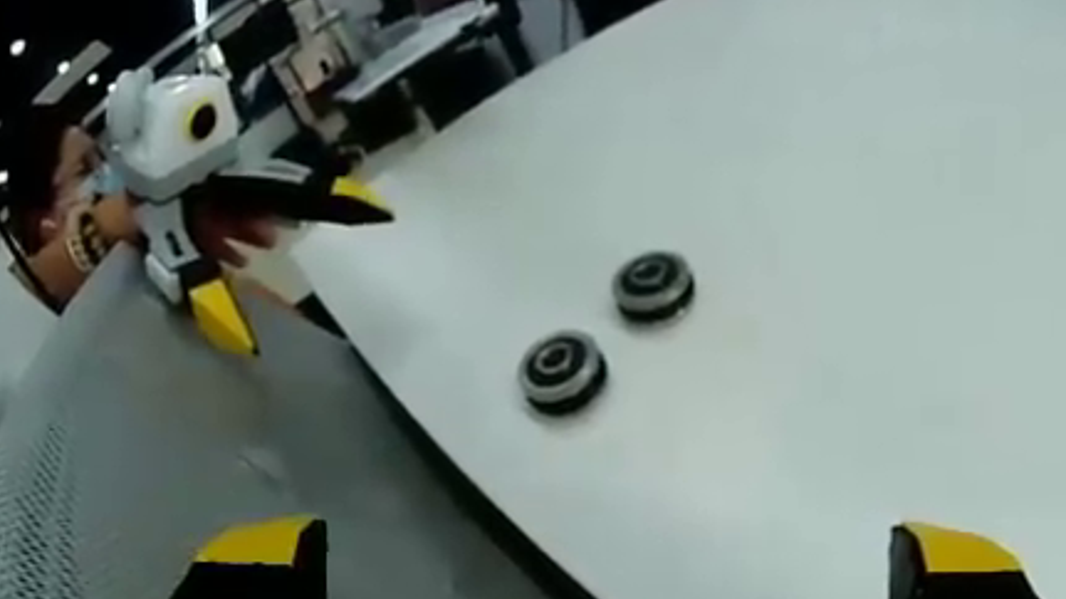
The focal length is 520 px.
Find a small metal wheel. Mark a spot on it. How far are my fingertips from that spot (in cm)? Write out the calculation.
Where the fingertips would meet: at (625, 508), depth ≈ 12.5 cm
Small metal wheel: at (562, 370), depth ≈ 24.0 cm
Forward = object depth − fingertip depth = 24.0 − 12.5 = 11.5 cm
Right of the fingertips ≈ -2.6 cm
Down from the fingertips ≈ -1.5 cm
Straight-line distance = √(forward² + right² + down²) = √(11.5² + (-2.6)² + (-1.5)²) = 11.9 cm
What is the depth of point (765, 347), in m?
0.23
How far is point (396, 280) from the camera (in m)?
0.40
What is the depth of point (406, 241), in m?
0.45
